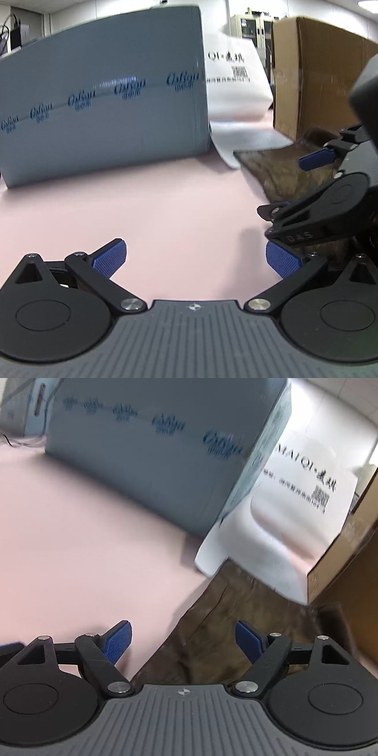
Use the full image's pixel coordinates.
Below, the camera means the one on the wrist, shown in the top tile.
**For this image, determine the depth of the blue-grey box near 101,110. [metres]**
0.337 m or so.

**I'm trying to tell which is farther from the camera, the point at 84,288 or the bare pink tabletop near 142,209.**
That's the bare pink tabletop near 142,209.

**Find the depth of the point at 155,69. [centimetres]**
Estimated at 31.4 cm.

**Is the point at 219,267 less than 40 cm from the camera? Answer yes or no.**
Yes

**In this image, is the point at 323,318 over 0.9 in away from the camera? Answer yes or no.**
Yes

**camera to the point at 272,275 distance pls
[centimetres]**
17.7 cm from the camera.

